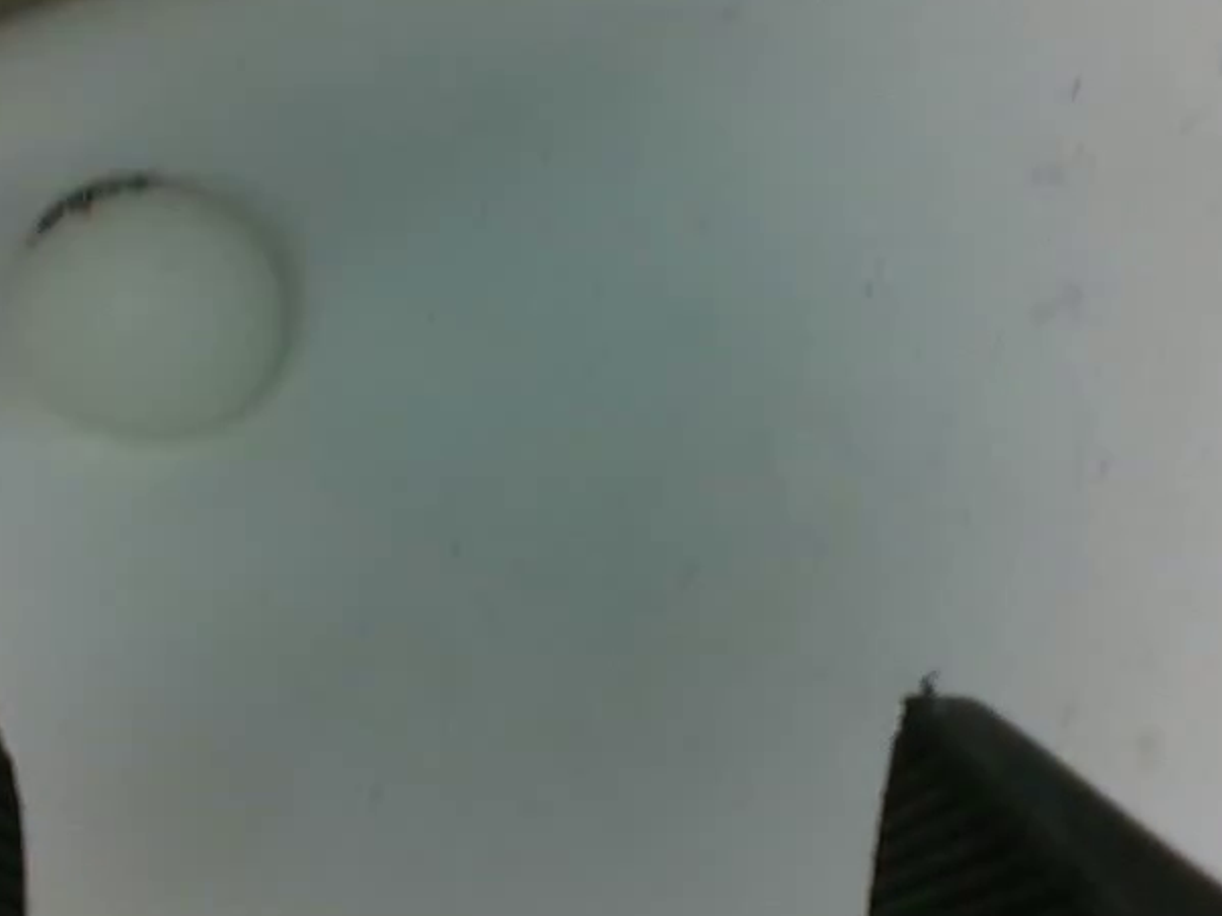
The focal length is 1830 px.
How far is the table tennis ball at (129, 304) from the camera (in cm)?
28.7
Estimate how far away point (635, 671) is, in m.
0.28
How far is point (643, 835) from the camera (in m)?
0.27
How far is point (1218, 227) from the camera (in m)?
0.36
